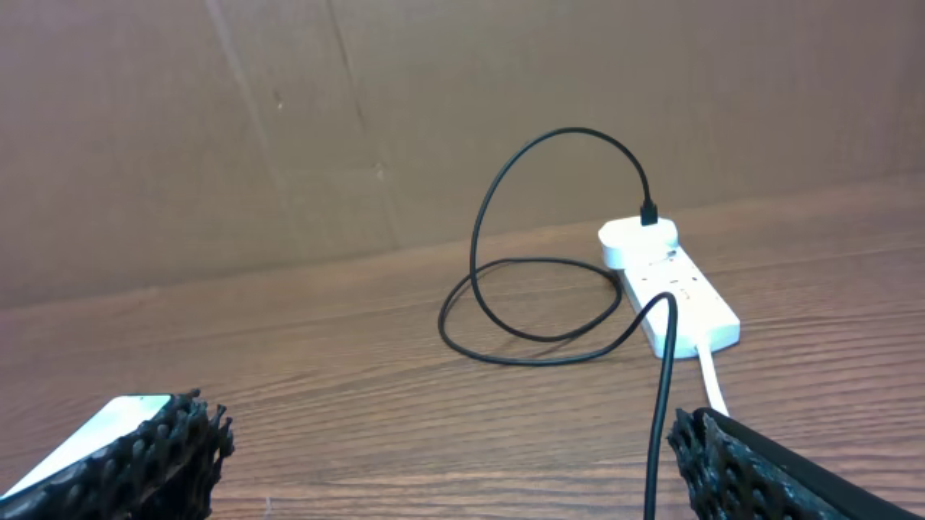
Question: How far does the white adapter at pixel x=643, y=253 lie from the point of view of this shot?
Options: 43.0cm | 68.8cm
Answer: 43.0cm

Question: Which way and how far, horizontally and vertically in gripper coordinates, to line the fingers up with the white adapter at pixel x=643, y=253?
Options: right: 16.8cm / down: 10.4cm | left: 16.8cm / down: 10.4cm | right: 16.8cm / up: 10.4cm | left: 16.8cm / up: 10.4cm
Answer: right: 16.8cm / down: 10.4cm

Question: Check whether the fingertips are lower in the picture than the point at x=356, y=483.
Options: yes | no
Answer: no

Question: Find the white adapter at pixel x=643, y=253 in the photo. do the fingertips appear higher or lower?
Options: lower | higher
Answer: lower

